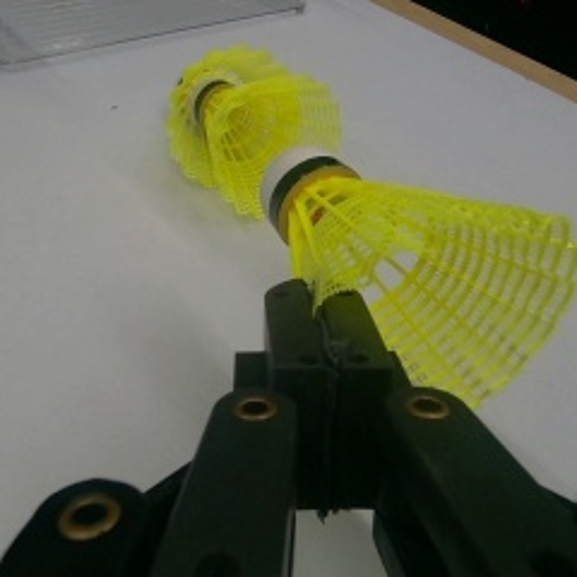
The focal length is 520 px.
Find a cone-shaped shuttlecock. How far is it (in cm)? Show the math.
Location: (251, 111)
Endpoints: (189, 174), (297, 75)
Size in pixels = sqrt((297 - 189)^2 + (174 - 75)^2) = 147 px
Actual size: about 6.8 cm
Depth = focal length * actual size / size in pixels = 520 * 6.8 / 147 = 24.1 cm
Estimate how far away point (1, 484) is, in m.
0.151
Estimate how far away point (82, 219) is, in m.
0.229
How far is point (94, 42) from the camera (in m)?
0.342
